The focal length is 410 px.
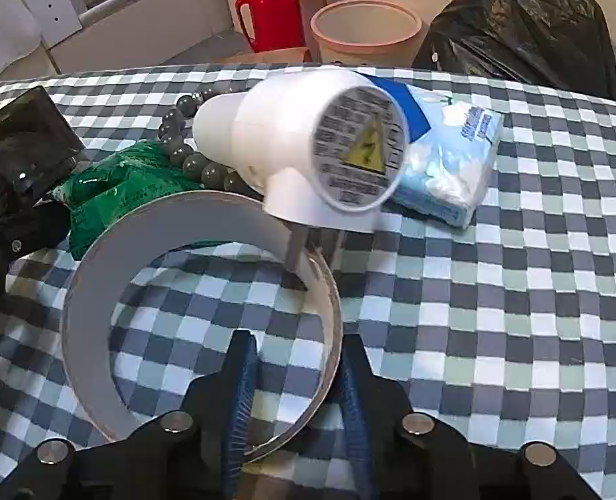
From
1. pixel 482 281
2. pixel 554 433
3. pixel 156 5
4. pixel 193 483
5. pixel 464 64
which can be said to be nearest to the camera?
pixel 193 483

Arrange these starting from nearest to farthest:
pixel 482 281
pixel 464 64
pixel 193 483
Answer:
pixel 193 483 → pixel 482 281 → pixel 464 64

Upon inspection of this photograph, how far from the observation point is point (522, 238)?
5.75 inches

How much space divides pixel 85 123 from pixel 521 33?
59.4cm

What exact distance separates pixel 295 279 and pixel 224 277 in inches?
1.05

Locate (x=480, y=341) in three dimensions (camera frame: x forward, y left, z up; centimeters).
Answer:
(12.6, -5.7, -3.0)

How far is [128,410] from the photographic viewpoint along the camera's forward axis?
0.123m

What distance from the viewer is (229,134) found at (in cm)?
14.2

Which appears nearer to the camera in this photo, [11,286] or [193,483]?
[193,483]

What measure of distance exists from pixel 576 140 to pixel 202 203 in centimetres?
17.3

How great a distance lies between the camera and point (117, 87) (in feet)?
0.755

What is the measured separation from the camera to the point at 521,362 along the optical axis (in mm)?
120

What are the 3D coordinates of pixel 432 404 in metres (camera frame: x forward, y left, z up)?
(0.117, -0.038, -0.047)

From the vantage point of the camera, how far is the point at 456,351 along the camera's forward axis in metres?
0.125

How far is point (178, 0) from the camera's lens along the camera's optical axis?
3.488 feet

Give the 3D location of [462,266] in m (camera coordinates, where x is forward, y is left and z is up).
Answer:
(0.144, -0.057, -0.006)

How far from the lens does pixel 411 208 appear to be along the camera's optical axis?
157 mm

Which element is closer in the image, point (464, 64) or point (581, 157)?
point (581, 157)

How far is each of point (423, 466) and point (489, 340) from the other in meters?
0.070

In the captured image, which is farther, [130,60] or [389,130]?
[130,60]

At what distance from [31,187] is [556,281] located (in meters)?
0.209

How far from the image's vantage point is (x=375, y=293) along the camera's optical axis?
14.2 cm

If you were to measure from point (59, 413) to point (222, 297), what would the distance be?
0.078 m
